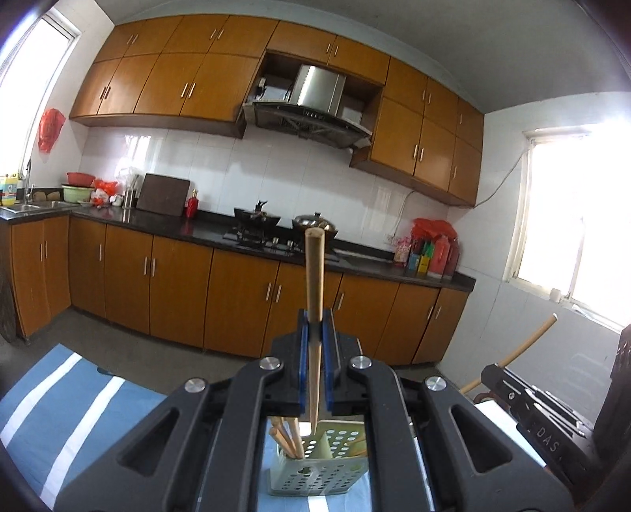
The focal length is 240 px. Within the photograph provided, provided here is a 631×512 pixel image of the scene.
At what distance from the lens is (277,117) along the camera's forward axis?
4.644 feet

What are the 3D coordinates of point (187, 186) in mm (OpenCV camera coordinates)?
(-970, -541, 1615)

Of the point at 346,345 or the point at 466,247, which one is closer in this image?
the point at 346,345

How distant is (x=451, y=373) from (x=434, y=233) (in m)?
1.23

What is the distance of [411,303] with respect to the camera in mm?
1589

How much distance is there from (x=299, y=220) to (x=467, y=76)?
1.99m

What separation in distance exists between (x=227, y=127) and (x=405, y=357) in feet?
7.06

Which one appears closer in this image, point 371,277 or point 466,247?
point 371,277

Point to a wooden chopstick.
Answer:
(314, 284)

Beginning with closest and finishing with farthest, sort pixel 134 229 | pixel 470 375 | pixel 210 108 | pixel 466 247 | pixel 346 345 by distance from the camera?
pixel 346 345, pixel 134 229, pixel 210 108, pixel 470 375, pixel 466 247

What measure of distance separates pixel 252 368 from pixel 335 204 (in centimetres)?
191.3

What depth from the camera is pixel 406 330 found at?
1.64 m

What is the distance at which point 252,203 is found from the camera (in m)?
1.79

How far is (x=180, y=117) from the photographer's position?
122.7 centimetres

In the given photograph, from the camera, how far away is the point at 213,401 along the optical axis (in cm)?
6.5

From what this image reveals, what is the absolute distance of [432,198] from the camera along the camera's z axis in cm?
209.1

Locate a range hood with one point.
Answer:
[311, 106]

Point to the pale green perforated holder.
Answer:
(316, 469)

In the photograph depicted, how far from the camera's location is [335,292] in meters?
1.45

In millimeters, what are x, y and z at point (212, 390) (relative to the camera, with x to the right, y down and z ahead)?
(-35, 45, 68)
